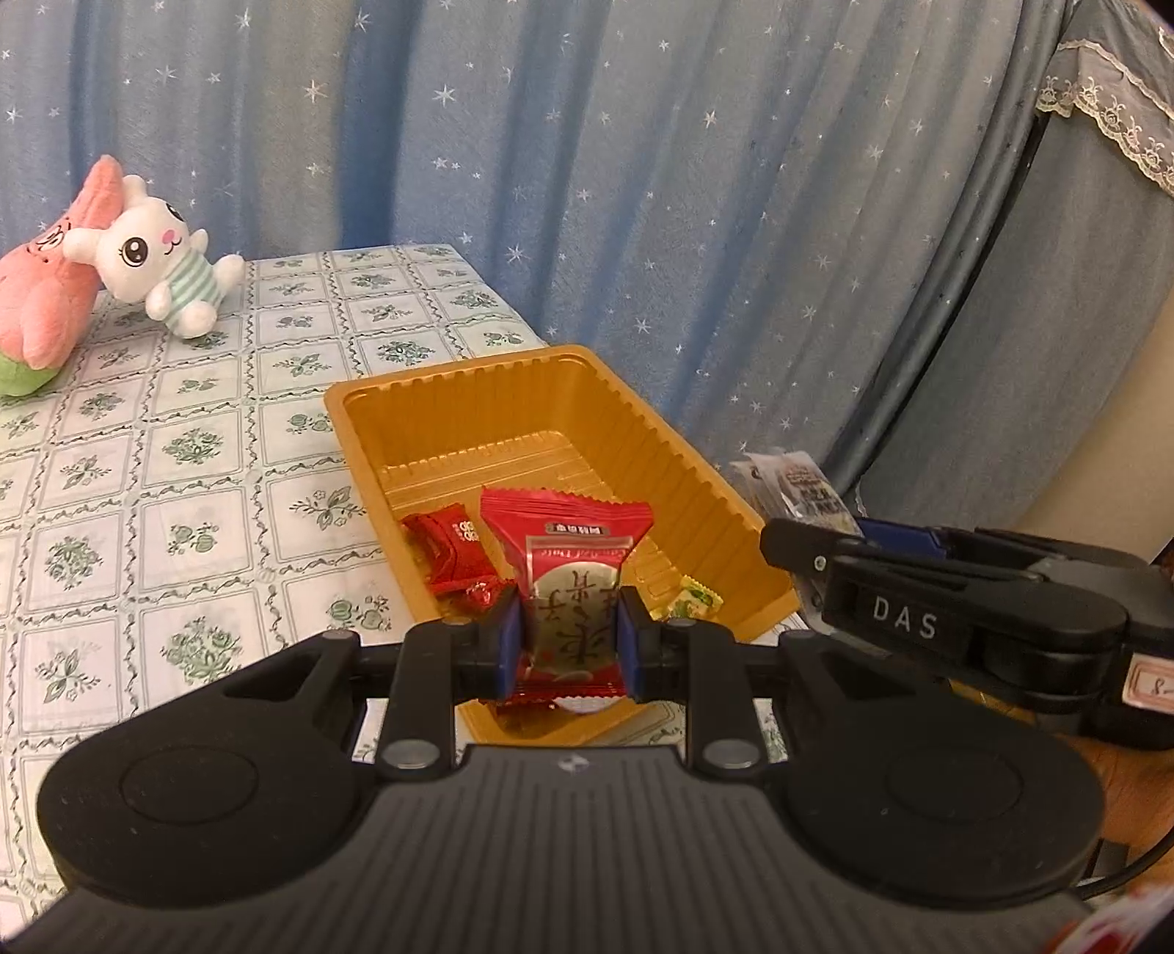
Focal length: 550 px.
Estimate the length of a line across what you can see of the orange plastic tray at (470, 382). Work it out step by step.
True size ≈ 23.1 cm
Opposite edges: (353, 474), (740, 498)
Apparent size = √((740 - 353)² + (498 - 474)²) = 388 px
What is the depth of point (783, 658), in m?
0.090
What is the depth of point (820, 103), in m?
0.718
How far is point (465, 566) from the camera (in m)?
0.312
